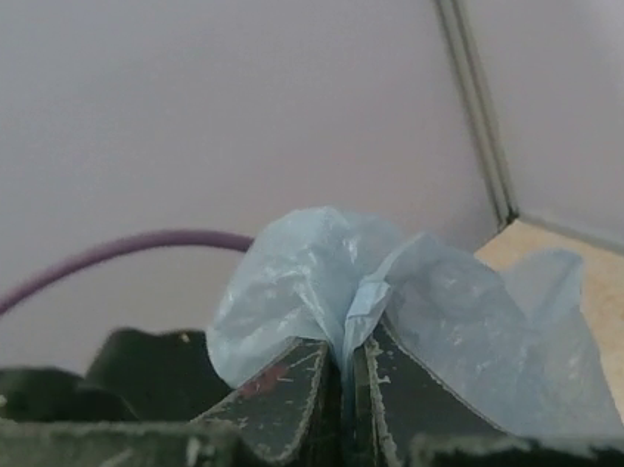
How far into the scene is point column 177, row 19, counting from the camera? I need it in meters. around 0.697 meters
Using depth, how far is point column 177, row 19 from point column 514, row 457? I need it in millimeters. around 724 millimeters
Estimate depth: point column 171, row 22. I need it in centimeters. around 69.4 centimeters
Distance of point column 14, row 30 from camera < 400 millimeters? no
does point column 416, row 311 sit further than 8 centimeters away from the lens yes
